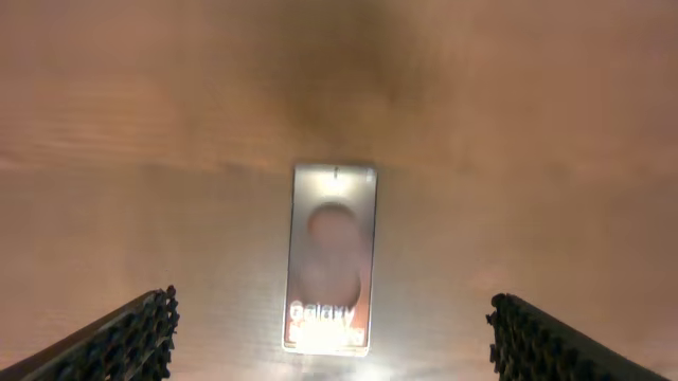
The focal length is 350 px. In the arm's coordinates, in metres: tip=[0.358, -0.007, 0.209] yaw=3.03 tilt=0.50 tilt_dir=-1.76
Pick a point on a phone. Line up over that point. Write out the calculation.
Phone: pixel (332, 249)
Where the gripper would land: (329, 238)
Offset right in the picture ≈ 0.003 m
Offset up in the picture ≈ -0.009 m
Picture right, in the arm's axes = (cos(yaw), sin(yaw)) = (cos(3.03), sin(3.03)) = (-0.994, 0.111)
Picture up, in the arm's axes = (-sin(yaw), cos(yaw)) = (-0.111, -0.994)
Move = offset right · picture right + offset up · picture up = 0.003 · (-0.994, 0.111) + (-0.009) · (-0.111, -0.994) = (-0.002, 0.009) m
Goal = tip + move = (0.358, -0.007) + (-0.002, 0.009) = (0.356, 0.002) m
Length of the move = √((-0.002)² + 0.009²) = 0.009 m
Lined up before the move (within 0.02 m)? 0.009 < 0.02, so yes
